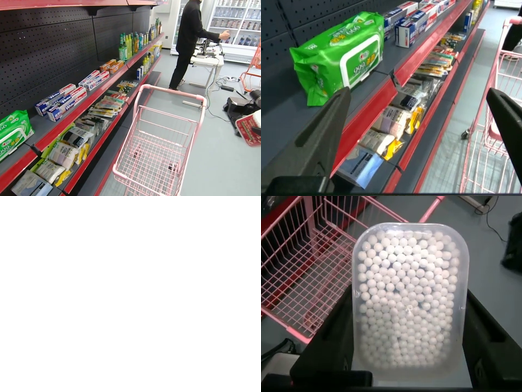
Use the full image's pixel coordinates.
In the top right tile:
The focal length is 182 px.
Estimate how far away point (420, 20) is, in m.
0.511
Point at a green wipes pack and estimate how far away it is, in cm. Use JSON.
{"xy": [341, 51], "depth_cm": 29.8}
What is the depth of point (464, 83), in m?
1.697
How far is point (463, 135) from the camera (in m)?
1.322
